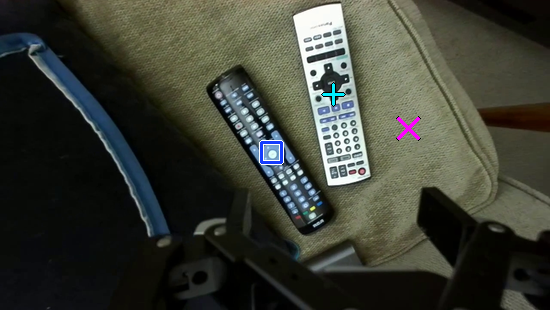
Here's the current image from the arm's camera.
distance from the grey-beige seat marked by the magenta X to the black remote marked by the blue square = 15.9 cm
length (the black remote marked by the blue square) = 20.3 cm
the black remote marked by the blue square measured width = 4.5 cm
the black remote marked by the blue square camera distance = 34.1 cm
